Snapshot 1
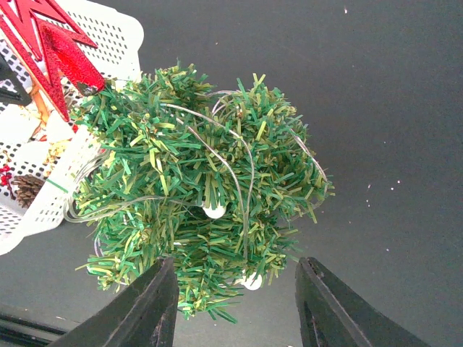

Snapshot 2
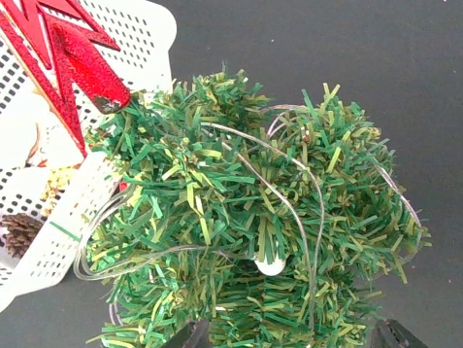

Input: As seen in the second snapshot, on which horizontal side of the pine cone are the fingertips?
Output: Right
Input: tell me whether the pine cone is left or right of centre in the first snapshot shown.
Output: Left
